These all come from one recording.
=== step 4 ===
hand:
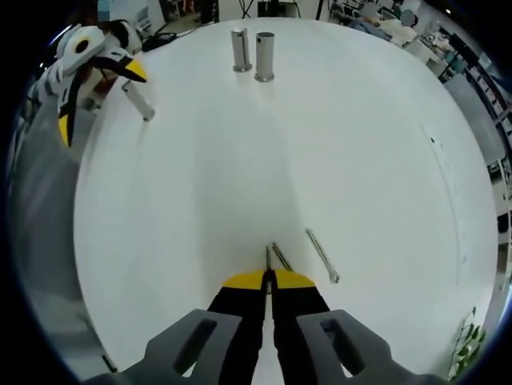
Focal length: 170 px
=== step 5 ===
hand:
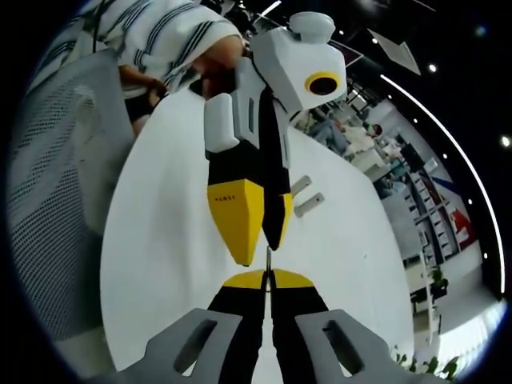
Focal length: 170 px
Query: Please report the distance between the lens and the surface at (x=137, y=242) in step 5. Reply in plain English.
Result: About 5.8 inches from the camera.
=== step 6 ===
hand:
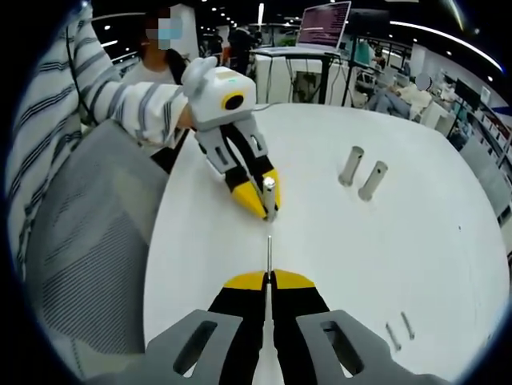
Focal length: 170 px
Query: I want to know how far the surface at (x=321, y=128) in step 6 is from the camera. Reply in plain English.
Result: The depth is 14.2 inches.
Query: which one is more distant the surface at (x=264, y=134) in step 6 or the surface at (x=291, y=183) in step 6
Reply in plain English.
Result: The surface at (x=264, y=134) in step 6 is farther.
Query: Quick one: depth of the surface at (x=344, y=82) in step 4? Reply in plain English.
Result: That's 7.2 inches.
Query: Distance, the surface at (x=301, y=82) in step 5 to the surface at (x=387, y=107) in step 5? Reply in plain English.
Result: Straight line: 243.9 inches.
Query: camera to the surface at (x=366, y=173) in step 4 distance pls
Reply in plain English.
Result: The surface at (x=366, y=173) in step 4 sits about 5.7 inches away.
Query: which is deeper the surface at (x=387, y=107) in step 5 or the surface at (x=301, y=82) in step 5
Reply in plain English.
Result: The surface at (x=387, y=107) in step 5, it's more distant.
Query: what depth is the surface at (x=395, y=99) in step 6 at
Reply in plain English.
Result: Close to 52.9 inches.
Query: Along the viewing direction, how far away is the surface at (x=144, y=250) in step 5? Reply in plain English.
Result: 5.9 inches, roughly.
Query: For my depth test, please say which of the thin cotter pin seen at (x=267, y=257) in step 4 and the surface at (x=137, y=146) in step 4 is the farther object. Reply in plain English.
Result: The surface at (x=137, y=146) in step 4.
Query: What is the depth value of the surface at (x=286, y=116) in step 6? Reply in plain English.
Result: 15.6 inches from the camera.
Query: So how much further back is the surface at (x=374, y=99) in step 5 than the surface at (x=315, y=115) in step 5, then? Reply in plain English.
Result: By about 60.5 inches.
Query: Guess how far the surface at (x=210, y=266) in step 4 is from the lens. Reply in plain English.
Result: Its depth is about 4.8 inches.
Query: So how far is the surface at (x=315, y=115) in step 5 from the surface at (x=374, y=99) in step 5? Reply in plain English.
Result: ~145.1 inches
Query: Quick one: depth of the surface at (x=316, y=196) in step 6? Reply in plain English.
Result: That's 9.3 inches.
